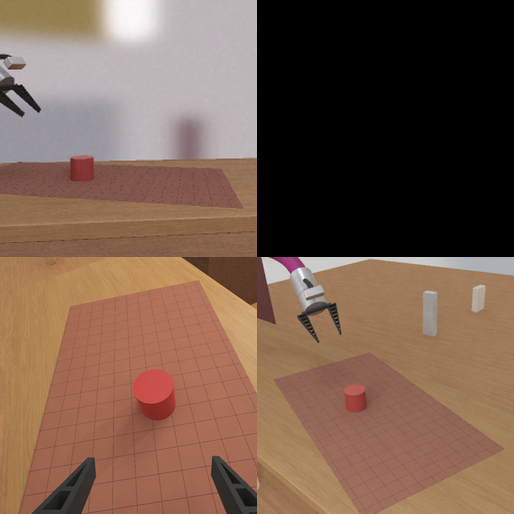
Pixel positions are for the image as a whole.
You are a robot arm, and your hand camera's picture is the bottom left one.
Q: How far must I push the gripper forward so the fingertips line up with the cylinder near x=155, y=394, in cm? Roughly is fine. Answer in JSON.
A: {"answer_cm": 16}
